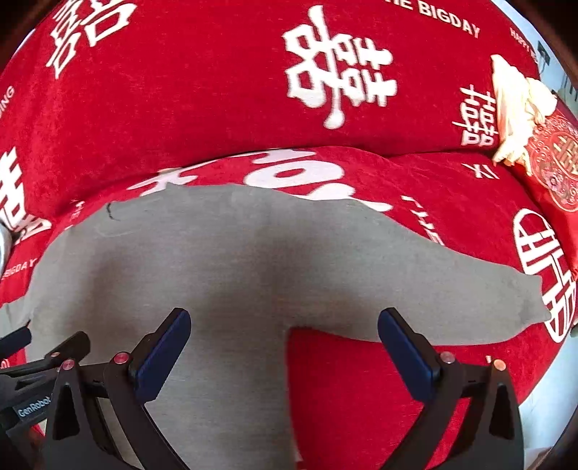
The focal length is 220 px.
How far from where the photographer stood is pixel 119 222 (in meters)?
0.26

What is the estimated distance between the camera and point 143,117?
0.24m

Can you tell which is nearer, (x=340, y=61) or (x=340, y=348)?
(x=340, y=348)

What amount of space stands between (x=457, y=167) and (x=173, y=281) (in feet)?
1.71

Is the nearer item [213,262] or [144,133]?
[213,262]

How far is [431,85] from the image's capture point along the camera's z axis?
253mm

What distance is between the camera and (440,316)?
0.577 ft

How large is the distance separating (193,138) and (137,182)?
0.15 meters

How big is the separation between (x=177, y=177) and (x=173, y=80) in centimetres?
16.4

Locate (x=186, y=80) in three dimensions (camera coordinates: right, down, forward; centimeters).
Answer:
(-13.2, -22.7, 21.9)

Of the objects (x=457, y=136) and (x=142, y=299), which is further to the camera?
(x=457, y=136)

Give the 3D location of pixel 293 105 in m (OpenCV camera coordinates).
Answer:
(0.015, -0.203, 0.272)

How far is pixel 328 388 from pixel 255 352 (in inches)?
2.56

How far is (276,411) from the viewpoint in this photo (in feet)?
0.43

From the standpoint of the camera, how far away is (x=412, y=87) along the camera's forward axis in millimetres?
261

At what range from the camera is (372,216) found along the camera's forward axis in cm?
22.3

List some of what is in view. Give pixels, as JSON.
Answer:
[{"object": "cream cloth", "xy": [516, 108]}, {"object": "red patterned cushion", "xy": [556, 162]}]

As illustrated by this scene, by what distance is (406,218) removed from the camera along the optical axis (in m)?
0.26
